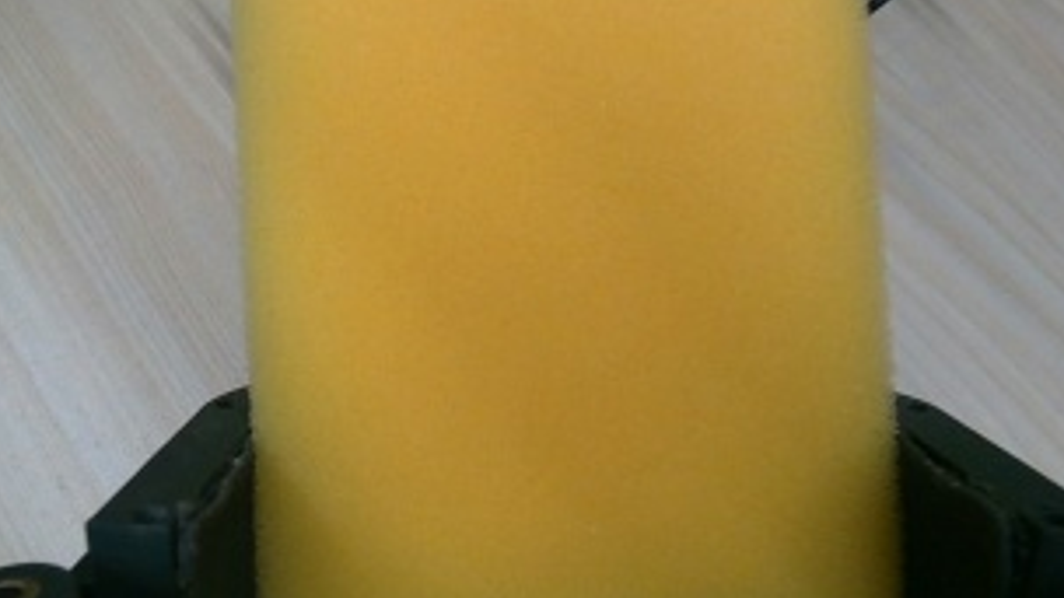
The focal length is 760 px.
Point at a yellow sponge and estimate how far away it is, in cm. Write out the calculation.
Pixel: (572, 379)
Endpoints: (251, 314), (880, 290)
Apparent span = √((880 − 251)² + (314 − 290)²) = 629 px
Real span ≈ 6.7 cm
Depth = focal length × real span ÷ apparent span = 760 × 6.7 ÷ 629 = 8.1 cm
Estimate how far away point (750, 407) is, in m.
0.079
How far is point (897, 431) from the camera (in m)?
0.083
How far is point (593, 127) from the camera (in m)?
0.080
